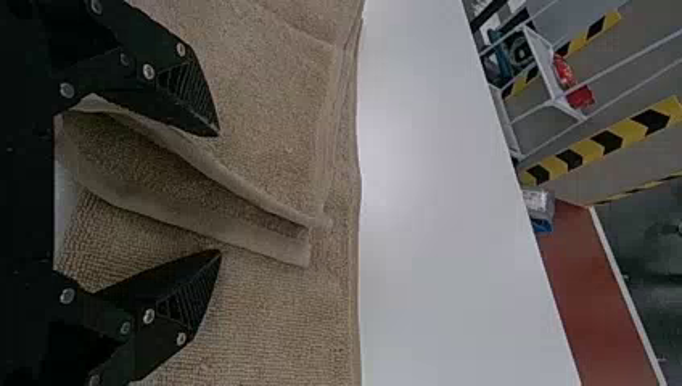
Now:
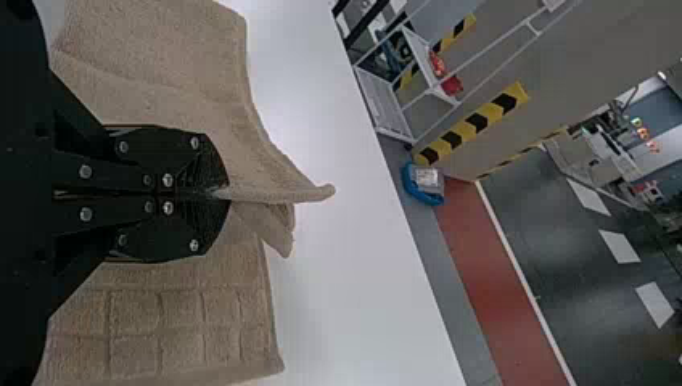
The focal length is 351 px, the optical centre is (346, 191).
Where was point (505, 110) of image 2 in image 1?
[650, 130]
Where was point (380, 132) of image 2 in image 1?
hidden
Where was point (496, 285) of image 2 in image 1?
[606, 337]
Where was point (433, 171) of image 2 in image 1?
[542, 193]
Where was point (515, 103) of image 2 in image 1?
[666, 122]
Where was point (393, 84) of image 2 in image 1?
[502, 90]
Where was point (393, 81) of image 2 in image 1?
[502, 86]
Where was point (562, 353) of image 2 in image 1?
out of view
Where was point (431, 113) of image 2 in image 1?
[548, 127]
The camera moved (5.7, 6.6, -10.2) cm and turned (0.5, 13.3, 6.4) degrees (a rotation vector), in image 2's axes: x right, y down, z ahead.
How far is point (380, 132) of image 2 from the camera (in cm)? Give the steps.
Same point in image 1: hidden, so can't triangulate
Depth ≈ 223.5 cm
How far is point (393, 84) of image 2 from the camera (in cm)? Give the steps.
Same point in image 1: (502, 90)
Lens distortion: small
With the camera's turn undone = (502, 90) rotated by (-0.5, -13.3, -6.4) degrees = (401, 89)
Disparity in x = 401 − 393 = 8 px, too small to triangulate
Depth ≈ 267.3 cm
